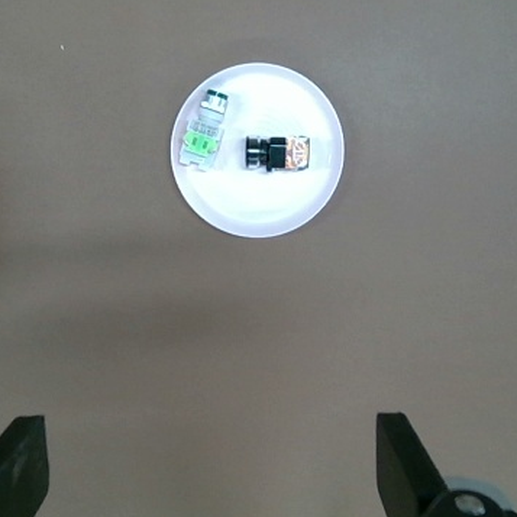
What's the actual width across the plate?
0.182 m.
